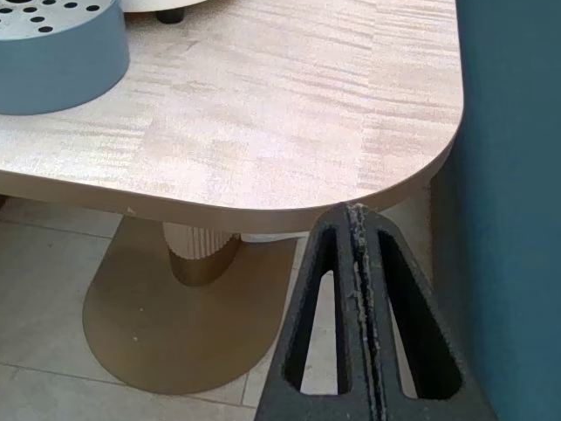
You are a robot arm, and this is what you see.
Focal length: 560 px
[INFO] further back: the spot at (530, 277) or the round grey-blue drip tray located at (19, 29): spot at (530, 277)
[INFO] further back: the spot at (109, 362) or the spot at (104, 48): spot at (109, 362)
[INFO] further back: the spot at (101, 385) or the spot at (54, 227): spot at (54, 227)
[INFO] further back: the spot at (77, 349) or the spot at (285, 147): spot at (77, 349)
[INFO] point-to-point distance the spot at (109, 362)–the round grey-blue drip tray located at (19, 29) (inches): 30.4
